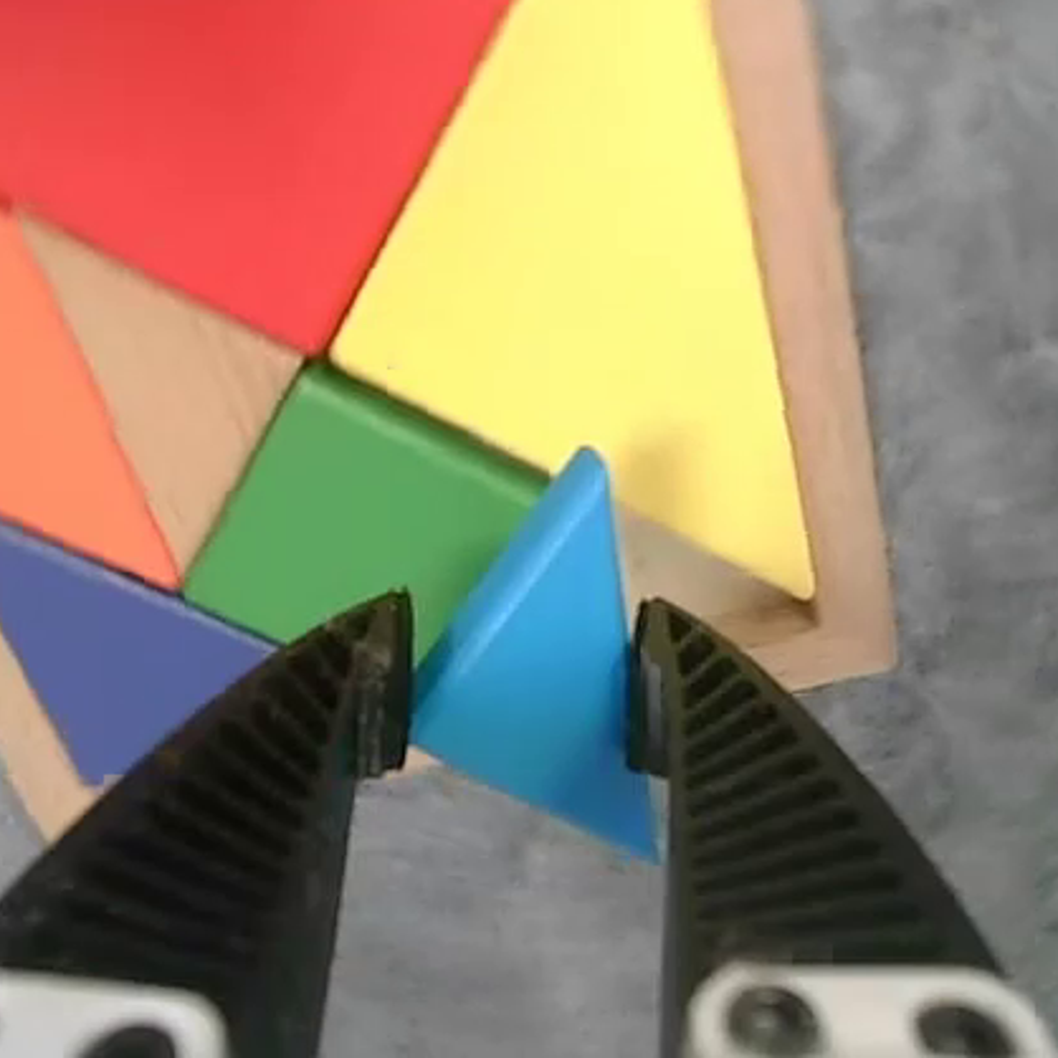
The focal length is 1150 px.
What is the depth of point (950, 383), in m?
0.152
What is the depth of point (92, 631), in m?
0.156
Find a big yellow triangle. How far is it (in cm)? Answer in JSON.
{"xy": [611, 251], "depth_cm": 13.4}
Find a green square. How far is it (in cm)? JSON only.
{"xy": [345, 530], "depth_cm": 14.7}
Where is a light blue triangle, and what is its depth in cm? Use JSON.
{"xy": [535, 664], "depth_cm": 11.7}
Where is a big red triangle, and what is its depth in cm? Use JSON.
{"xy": [208, 72], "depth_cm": 12.0}
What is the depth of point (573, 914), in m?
0.190
